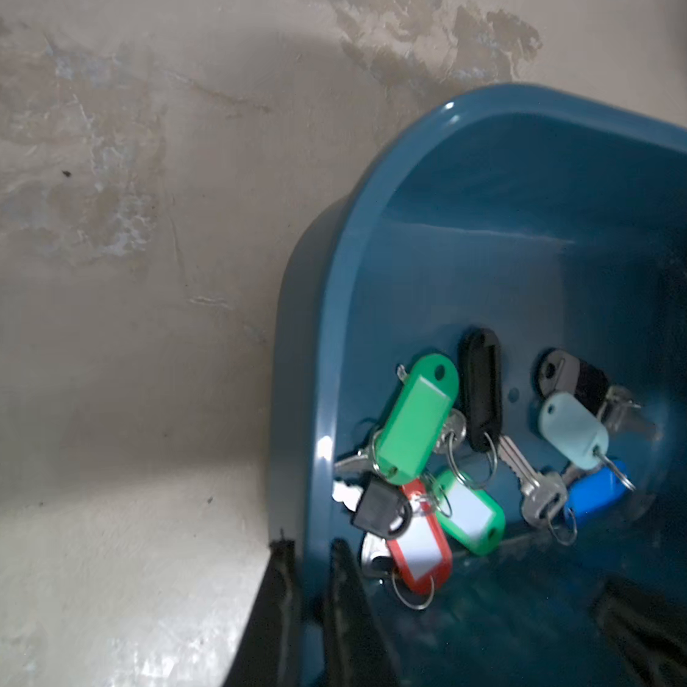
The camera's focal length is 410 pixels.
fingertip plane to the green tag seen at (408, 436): 6.5 centimetres
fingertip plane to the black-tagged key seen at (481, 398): 8.6 centimetres
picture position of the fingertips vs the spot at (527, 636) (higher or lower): higher
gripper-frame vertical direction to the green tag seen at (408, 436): down
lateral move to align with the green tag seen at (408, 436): 3.7 centimetres right
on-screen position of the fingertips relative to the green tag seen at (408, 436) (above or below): below
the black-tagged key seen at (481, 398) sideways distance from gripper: 7.3 centimetres right
